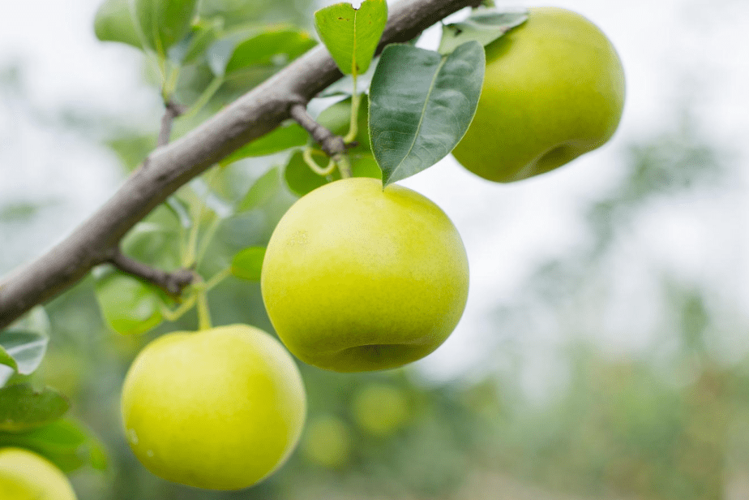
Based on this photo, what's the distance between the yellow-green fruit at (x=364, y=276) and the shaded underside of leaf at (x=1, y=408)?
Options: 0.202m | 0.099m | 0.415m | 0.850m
0.202m

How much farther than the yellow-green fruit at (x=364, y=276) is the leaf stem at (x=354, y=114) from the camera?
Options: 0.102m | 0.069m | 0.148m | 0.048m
0.048m

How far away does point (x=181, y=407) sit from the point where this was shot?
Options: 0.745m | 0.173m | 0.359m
0.359m

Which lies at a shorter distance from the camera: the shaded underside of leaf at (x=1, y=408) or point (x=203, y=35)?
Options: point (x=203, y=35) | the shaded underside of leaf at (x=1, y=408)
the shaded underside of leaf at (x=1, y=408)

